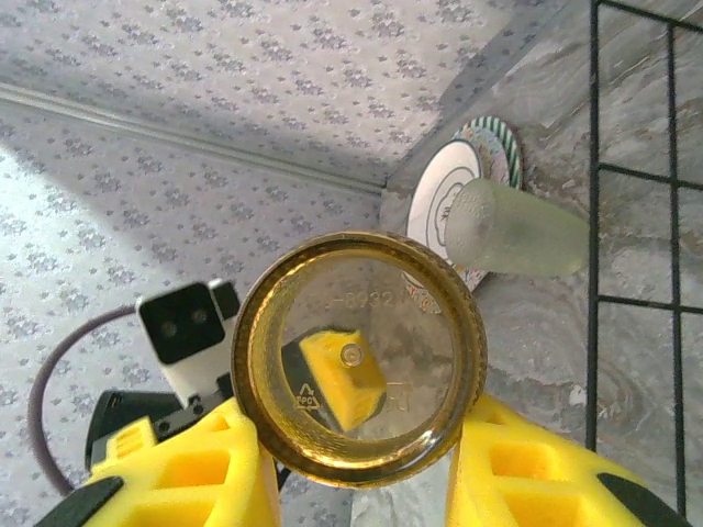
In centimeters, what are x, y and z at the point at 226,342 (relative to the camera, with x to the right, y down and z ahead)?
(-7.7, 4.7, 26.1)

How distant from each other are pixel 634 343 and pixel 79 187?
905 mm

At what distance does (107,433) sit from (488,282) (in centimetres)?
41.7

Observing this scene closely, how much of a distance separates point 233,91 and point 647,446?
73.8cm

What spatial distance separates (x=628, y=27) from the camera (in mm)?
390

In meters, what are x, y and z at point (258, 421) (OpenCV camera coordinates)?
(-0.018, 0.031, 0.084)

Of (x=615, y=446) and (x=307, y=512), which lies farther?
(x=307, y=512)

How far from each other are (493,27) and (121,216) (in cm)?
71.8

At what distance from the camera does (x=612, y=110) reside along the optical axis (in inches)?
15.43

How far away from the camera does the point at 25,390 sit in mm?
713

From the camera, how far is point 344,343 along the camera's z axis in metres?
0.089

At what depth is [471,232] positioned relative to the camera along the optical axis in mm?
368

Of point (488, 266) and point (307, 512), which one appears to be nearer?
point (488, 266)

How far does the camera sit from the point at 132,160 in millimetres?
851

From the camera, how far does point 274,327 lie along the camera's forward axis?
90 millimetres

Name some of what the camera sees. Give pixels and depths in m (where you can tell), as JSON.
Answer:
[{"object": "frosted pale green glass", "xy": [516, 231]}, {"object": "plate", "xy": [447, 200]}, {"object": "cup", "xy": [357, 374], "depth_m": 0.088}]

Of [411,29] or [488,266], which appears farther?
[411,29]

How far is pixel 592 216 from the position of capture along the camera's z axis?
24.2 cm
